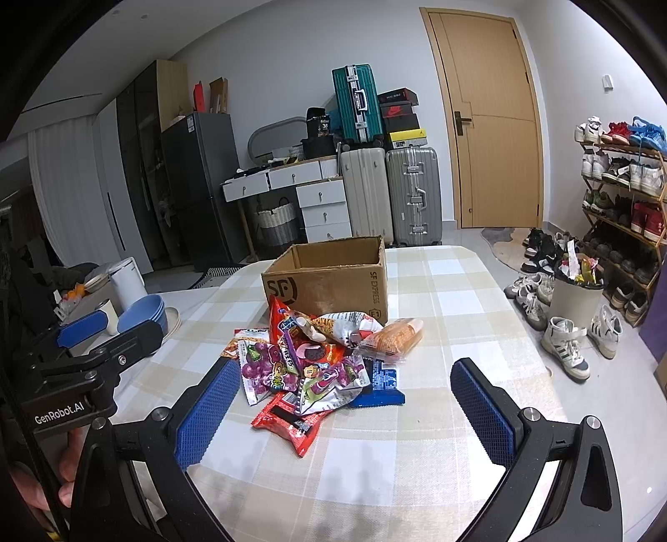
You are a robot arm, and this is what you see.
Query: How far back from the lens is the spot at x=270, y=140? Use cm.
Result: Approximately 206.1 cm.
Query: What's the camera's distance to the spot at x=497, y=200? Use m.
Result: I'd say 2.102 m.
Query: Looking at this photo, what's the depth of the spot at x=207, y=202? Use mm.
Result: I'd say 2012 mm.
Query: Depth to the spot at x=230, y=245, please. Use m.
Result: Its depth is about 2.244 m.
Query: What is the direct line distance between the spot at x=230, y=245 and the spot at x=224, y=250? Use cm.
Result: Roughly 8.5 cm in a straight line.
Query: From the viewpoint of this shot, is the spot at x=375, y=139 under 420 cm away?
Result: Yes
